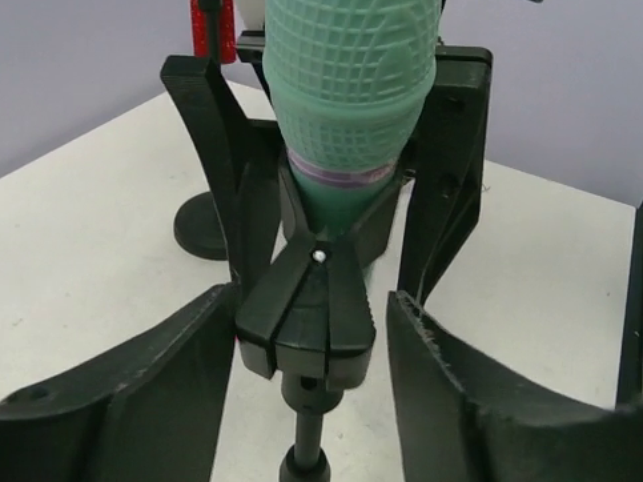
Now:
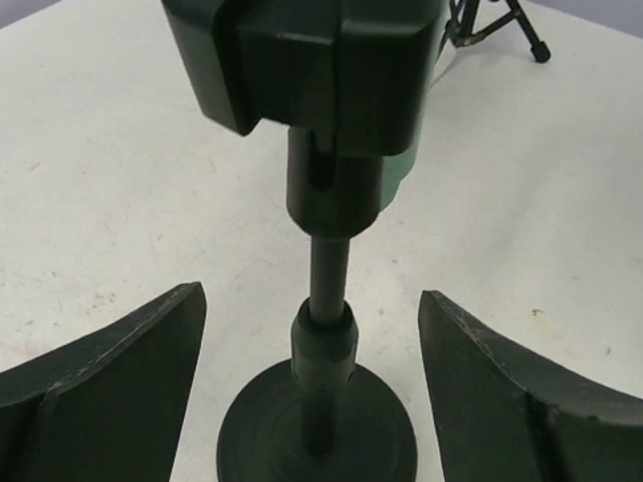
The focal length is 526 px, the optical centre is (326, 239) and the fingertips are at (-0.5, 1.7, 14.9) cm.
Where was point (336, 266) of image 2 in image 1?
[314, 430]
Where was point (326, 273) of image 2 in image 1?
[307, 435]
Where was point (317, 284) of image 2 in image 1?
[300, 442]
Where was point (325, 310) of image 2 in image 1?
[306, 458]
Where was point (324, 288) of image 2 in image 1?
[305, 444]
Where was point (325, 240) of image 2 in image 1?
[308, 416]
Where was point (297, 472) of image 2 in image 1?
out of view
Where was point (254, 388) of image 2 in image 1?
out of view
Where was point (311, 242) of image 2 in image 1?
[296, 416]
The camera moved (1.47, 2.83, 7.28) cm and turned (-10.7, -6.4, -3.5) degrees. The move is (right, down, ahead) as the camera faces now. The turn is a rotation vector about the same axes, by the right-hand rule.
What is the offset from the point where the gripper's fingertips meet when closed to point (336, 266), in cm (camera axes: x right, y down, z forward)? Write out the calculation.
Match in image 1: (314, 430)
Lens distortion: small
Corrected for the turn = (314, 430) rotated by (10.7, 6.4, 3.5) degrees = (364, 326)
Disparity in y = 326 - 266 = 60 px
Pixels from centre = 326 - 239 = 87 px
Depth = (focal length * move down - pixels from centre * move ahead) / disparity = (526 * 2.83 - 87 * 7.28) / 60 = (1488.58 - 633.36) / 60 = 855.22 / 60 = 14.3 cm
Right of the camera = (x - centre x) * depth / focal length = (336 - 326) * 14.3 / 526 = 0.3 cm
Down from the camera = (y - centre y) * depth / focal length = (266 - 239) * 14.3 / 526 = 0.7 cm
Offset = (right, down, depth) - fingertips = (0.3, 0.7, 14.3) - (-0.5, 1.7, 14.9) = (0.8, -1.0, -0.6) cm
Would closing now pinch that exact spot? maybe
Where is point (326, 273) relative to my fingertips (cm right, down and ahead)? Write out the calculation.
Match in image 1: (307, 435)
Lens distortion: small
Corrected for the turn = (307, 435) rotated by (10.7, 6.4, 3.5) degrees = (357, 330)
Disparity in y = 330 - 273 = 57 px
Pixels from centre = 330 - 239 = 91 px
Depth = (focal length * move down - pixels from centre * move ahead) / disparity = (526 * 2.83 - 91 * 7.28) / 57 = (1488.58 - 662.48) / 57 = 826.1 / 57 = 14.5 cm
Right of the camera = (x - centre x) * depth / focal length = (326 - 326) * 14.5 / 526 = 0.0 cm
Down from the camera = (y - centre y) * depth / focal length = (273 - 239) * 14.5 / 526 = 0.9 cm
Offset = (right, down, depth) - fingertips = (0.0, 0.9, 14.5) - (-0.5, 1.7, 14.9) = (0.5, -0.8, -0.4) cm
Would closing now pinch that exact spot? yes
